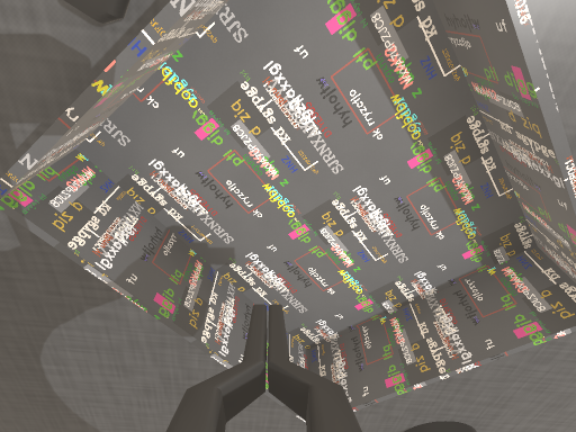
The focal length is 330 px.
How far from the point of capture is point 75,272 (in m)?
0.226

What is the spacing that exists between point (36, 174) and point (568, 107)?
0.259 m

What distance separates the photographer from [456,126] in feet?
0.553

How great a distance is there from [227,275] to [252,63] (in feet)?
0.441

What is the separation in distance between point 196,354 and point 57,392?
0.489ft

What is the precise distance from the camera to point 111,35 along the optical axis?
14.9 cm

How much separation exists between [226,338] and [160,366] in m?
0.130

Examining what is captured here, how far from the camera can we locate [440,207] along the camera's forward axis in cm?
19.5

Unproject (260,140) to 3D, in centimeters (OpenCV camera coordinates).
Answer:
(-1.4, -4.0, 17.2)

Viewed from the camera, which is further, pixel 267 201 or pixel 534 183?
pixel 267 201

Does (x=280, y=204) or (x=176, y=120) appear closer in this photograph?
(x=176, y=120)

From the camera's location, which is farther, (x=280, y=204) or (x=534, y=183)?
(x=280, y=204)

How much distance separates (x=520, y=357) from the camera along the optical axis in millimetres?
279

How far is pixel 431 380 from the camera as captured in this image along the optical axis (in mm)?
196

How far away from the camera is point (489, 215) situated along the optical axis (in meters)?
0.198

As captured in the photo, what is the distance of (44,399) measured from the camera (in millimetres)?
314

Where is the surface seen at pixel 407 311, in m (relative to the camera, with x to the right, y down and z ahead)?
(0.087, 0.069, 0.237)
